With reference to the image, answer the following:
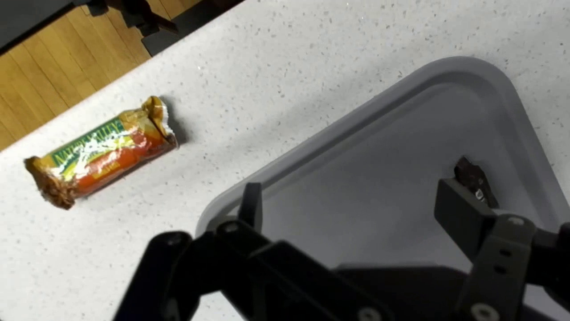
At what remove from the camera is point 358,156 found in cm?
28.7

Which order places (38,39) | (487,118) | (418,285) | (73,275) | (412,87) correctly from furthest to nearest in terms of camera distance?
1. (38,39)
2. (73,275)
3. (487,118)
4. (412,87)
5. (418,285)

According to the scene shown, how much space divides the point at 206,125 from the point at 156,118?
0.040m

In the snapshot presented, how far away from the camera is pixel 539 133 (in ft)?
0.942

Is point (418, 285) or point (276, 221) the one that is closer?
point (418, 285)

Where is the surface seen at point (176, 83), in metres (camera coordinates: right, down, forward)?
(-0.093, -0.061, 0.272)

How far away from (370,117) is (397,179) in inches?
2.58

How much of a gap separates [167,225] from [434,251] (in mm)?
254

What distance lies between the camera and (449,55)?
0.270 m

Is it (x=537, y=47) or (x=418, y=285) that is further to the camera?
(x=537, y=47)

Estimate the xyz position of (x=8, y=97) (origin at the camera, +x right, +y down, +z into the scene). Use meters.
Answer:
(-0.963, -0.204, 1.121)

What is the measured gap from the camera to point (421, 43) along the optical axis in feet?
0.876

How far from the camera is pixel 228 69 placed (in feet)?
0.885

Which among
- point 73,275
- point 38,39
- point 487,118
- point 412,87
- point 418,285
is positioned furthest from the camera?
point 38,39

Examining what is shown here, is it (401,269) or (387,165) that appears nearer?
(401,269)

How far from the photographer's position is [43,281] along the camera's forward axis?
315 mm

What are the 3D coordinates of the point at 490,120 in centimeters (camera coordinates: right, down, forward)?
(17.4, -3.1, 28.0)

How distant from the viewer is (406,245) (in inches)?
12.17

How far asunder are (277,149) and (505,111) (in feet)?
0.629

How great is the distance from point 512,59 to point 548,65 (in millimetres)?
32

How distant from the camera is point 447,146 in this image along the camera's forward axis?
0.285 m

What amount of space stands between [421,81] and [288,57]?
0.355 ft

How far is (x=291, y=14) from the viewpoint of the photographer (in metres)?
0.260
